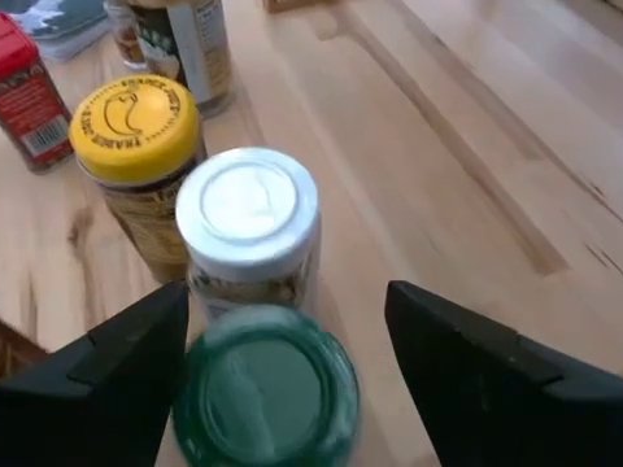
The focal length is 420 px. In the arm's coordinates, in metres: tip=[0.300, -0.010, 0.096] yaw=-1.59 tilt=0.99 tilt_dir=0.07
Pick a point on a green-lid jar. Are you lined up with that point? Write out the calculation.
Green-lid jar: at (266, 391)
Going straight down, the gripper lands at: (304, 405)
Gap right in the picture ≈ -0.005 m
Gap up in the picture ≈ -0.026 m (measured in the arm's xy plane; from this camera angle, the point appears above the landing spot)
Picture right, in the arm's axes = (cos(yaw), sin(yaw)) = (cos(-1.59), sin(-1.59)) = (-0.019, -1.000)
Picture up, in the arm's axes = (-sin(yaw), cos(yaw)) = (1.000, -0.019)
Move = gap right × picture right + gap up × picture up = -0.005 × (-0.019, -1.000) + (-0.026) × (1.000, -0.019) = (-0.026, 0.005) m
New position = tip + move = (0.300, -0.010) + (-0.026, 0.005) = (0.274, -0.005) m
Length of the move = √((-0.026)² + 0.005²) = 0.026 m
Lined up (within 0.02 m)? 0.026 ≥ 0.02, so no
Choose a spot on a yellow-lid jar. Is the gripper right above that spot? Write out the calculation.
Yellow-lid jar: at (134, 144)
Going straight down, the gripper lands at: (304, 405)
Gap right in the picture ≈ -0.052 m
Gap up in the picture ≈ 0.063 m
Picture right, in the arm's axes = (cos(yaw), sin(yaw)) = (cos(-1.59), sin(-1.59)) = (-0.019, -1.000)
Picture up, in the arm's axes = (-sin(yaw), cos(yaw)) = (1.000, -0.019)
Move = gap right × picture right + gap up × picture up = -0.052 × (-0.019, -1.000) + 0.063 × (1.000, -0.019) = (0.064, 0.051) m
New position = tip + move = (0.300, -0.010) + (0.064, 0.051) = (0.364, 0.041) m
Length of the move = √(0.064² + 0.051²) = 0.082 m
Lined up (within 0.02 m)? 0.082 ≥ 0.02, so no
